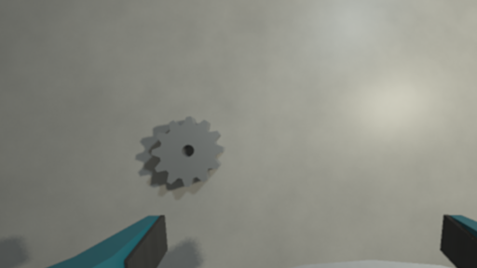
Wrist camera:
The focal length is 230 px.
Left or right: which way must the jaws travel to line up with the gear?
=> left
How far must the end effector move forward until its tips are level with the gear (cm)? Roughly is fine.
=> 8
Is the surface at (115, 179) less than 30cm from the gripper's fingertips? Answer yes or no.
=> Yes.
